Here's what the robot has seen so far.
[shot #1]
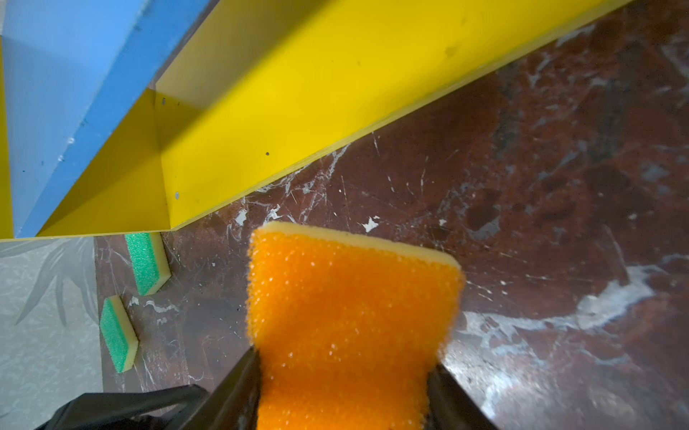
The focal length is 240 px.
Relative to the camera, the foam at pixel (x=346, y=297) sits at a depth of 7.6 cm.
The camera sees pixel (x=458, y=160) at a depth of 15.5 cm.
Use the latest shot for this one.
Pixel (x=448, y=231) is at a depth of 15.9 cm.
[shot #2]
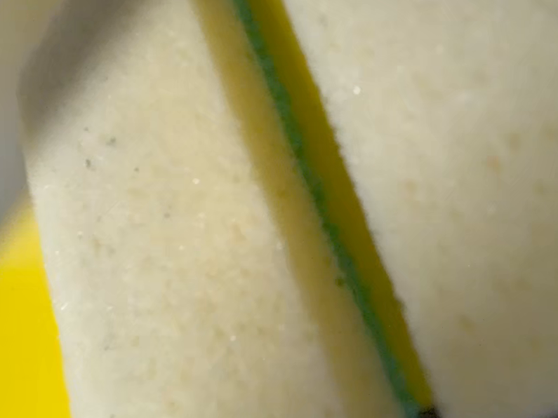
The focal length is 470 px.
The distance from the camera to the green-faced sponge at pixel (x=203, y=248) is 8.2 cm.
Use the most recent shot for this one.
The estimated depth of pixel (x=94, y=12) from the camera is 11.0 cm.
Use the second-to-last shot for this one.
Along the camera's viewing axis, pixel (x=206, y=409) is 6.4 cm out.
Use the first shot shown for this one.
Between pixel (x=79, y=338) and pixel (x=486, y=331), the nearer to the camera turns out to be pixel (x=486, y=331).
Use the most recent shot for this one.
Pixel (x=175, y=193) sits 8.8 cm from the camera.
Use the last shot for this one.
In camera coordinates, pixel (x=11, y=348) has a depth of 18.9 cm.
